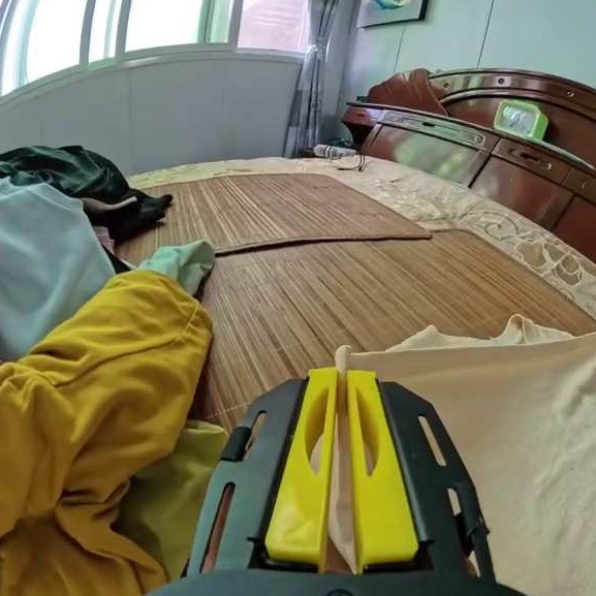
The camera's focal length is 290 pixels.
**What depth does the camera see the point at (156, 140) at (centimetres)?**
198.2

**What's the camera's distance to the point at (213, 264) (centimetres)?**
56.2

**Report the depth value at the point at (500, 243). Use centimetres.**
86.5

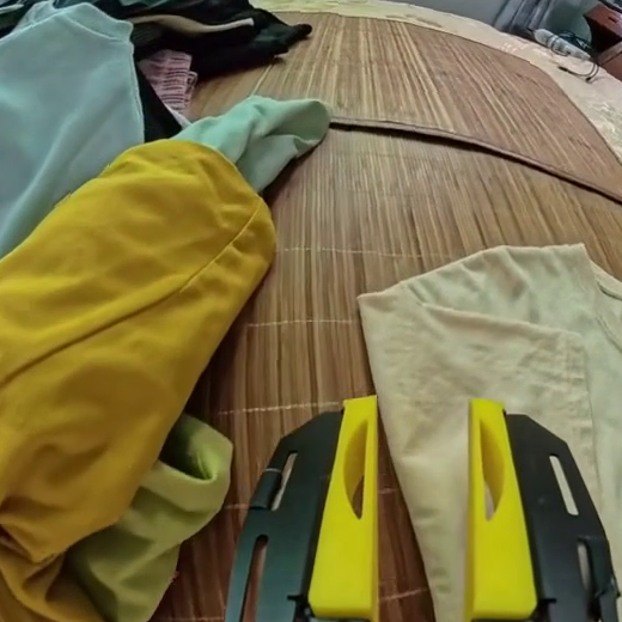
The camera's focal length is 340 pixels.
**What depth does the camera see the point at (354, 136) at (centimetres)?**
41.8

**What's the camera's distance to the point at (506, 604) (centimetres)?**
4.0

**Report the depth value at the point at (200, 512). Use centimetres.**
17.5

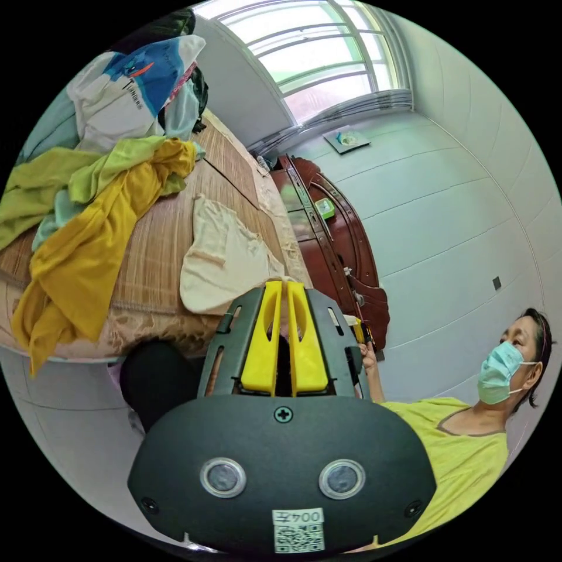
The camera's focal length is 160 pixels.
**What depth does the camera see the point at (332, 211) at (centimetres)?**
174.9

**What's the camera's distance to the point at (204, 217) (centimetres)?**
59.2

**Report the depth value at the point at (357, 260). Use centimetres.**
158.1

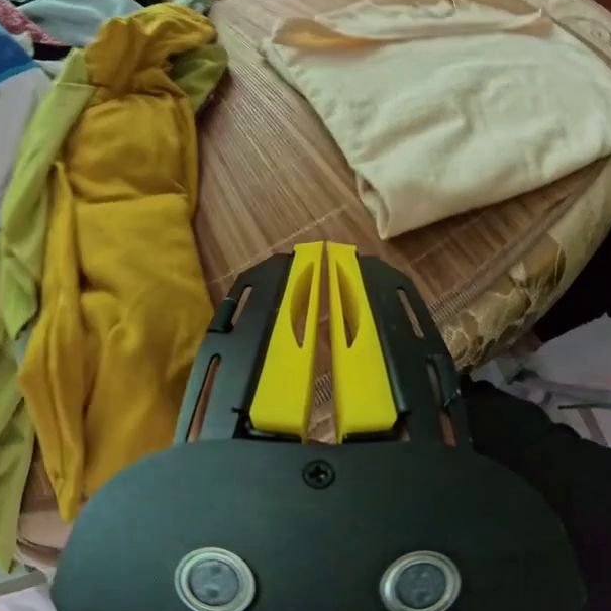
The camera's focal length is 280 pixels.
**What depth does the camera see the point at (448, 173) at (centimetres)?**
24.2

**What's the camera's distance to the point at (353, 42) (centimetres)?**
30.8

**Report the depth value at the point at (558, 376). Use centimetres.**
67.0

